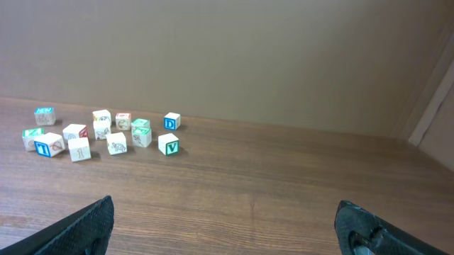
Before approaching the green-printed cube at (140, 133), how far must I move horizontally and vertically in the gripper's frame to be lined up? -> 0.167 m left; 0.128 m down.
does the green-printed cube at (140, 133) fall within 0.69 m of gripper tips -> Yes.
